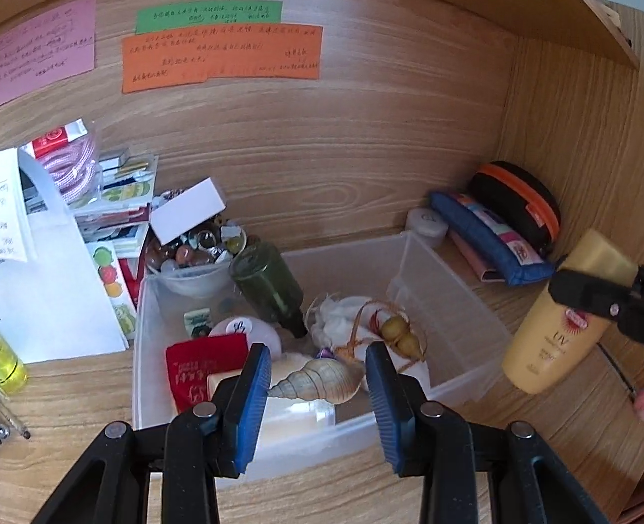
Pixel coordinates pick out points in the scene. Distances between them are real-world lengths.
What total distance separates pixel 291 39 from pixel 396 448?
0.340 m

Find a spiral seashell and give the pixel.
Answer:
(320, 381)

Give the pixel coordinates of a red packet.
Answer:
(200,371)

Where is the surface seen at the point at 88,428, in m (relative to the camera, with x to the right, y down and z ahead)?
(-0.188, 0.131, 0.164)

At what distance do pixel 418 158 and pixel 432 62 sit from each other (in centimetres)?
14.3

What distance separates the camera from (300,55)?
0.271m

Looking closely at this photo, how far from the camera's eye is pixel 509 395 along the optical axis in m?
0.224

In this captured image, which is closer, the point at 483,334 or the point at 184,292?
the point at 483,334

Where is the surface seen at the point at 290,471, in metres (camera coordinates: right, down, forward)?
(-0.021, 0.137, 0.167)

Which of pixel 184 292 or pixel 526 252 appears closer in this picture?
pixel 184 292

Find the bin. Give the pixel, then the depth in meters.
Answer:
(465, 301), 0.243 meters

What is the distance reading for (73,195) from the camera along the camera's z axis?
0.566ft

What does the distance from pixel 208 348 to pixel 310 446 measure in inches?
4.24

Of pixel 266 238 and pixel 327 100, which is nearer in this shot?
pixel 327 100

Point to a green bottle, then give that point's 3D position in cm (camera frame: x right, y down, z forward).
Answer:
(270, 286), at (-3.6, 1.7, 21.5)

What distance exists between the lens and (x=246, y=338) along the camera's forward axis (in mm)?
203

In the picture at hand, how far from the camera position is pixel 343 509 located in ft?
0.494

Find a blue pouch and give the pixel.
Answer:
(490,241)

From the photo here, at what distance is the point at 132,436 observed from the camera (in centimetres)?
6.3

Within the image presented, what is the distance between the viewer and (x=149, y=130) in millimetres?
252

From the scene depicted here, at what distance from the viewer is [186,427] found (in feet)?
0.218

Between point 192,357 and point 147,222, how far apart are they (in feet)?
0.409
